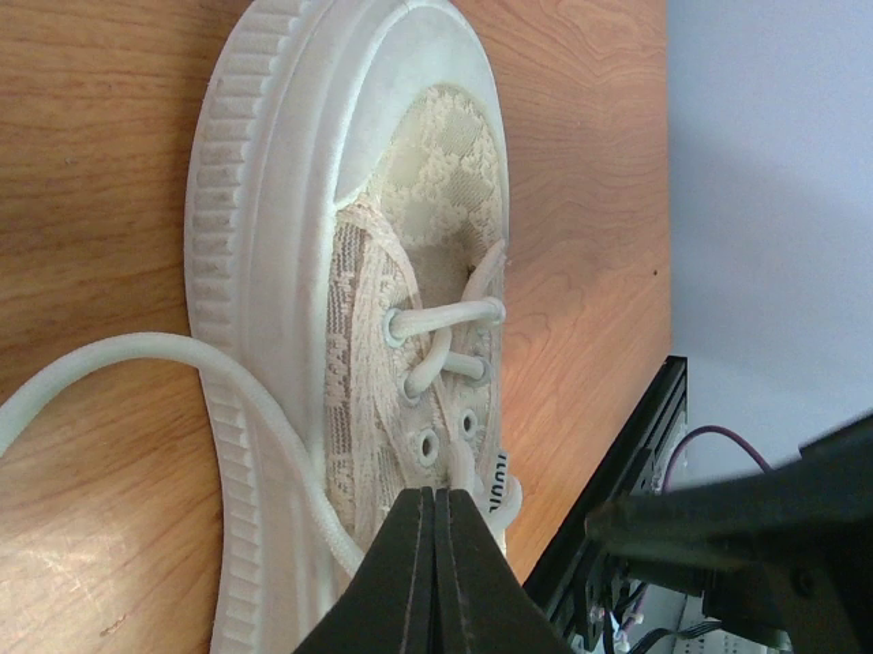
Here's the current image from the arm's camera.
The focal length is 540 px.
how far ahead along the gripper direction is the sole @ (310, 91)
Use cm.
~5.0cm
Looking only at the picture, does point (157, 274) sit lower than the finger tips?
no
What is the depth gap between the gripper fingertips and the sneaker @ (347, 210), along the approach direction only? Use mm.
~41mm
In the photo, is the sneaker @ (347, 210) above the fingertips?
yes
